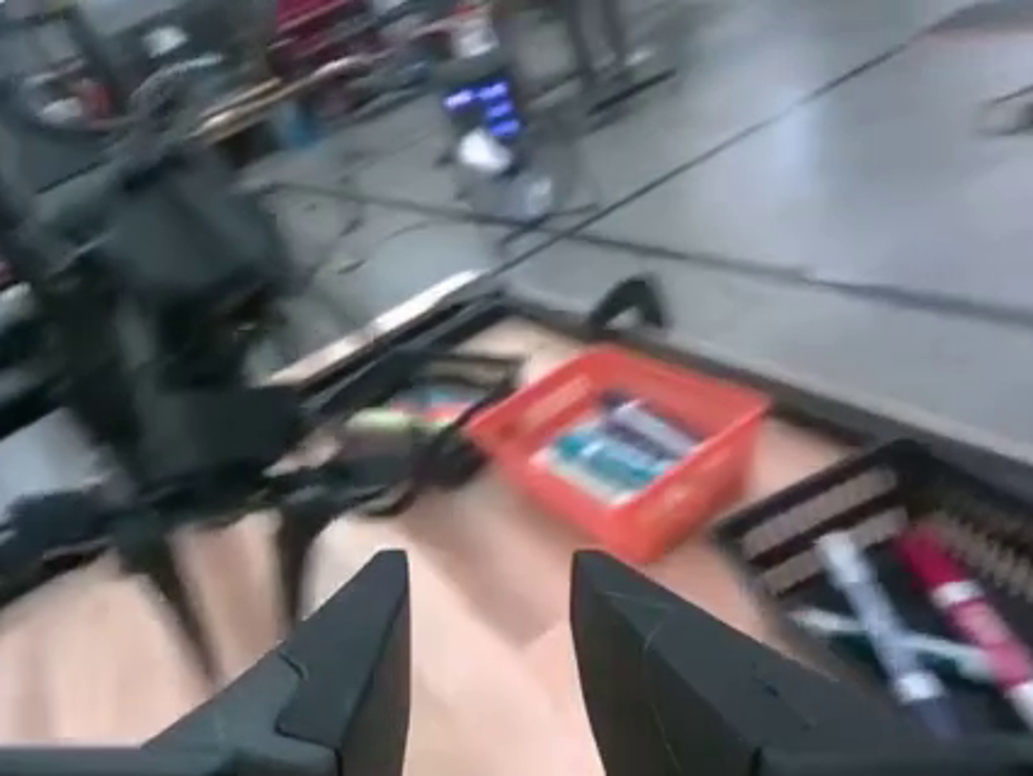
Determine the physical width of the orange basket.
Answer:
164 mm
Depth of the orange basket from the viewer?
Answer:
413 mm
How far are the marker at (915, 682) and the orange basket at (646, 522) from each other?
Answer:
141 mm
